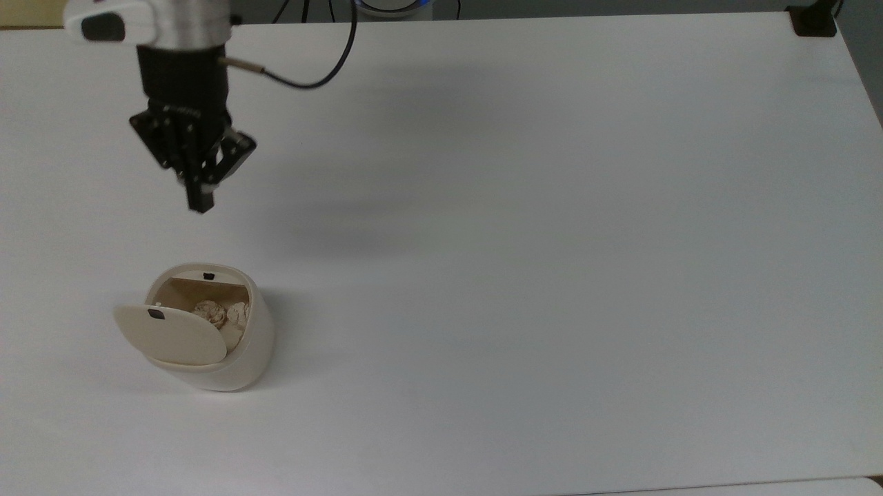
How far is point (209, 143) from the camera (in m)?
0.58
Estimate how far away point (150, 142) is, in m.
0.60
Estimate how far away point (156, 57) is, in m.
0.52
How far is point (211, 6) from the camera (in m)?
0.50
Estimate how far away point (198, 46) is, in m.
0.52
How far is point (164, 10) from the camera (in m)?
0.49
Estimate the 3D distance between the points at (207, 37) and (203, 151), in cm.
11.6
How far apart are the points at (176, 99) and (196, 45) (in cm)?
5.4
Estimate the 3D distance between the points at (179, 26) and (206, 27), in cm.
2.1
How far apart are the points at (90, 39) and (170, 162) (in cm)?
14.9
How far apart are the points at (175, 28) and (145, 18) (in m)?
0.02
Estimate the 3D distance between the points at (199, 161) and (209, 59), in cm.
10.6
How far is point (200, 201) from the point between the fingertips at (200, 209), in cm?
1.8
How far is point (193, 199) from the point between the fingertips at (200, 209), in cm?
2.0
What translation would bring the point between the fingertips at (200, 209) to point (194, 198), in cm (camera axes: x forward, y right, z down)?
-2.1, 0.2, -0.9
